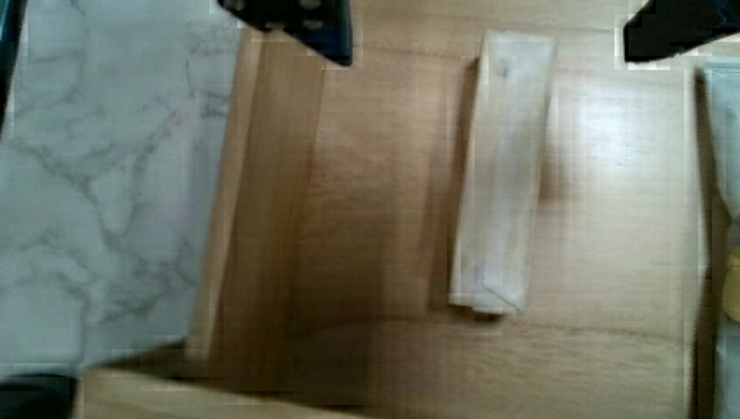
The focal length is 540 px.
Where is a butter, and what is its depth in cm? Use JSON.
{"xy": [505, 170], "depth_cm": 22.4}
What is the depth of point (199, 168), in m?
0.305
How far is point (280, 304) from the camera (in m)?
0.243
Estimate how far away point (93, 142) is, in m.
0.317
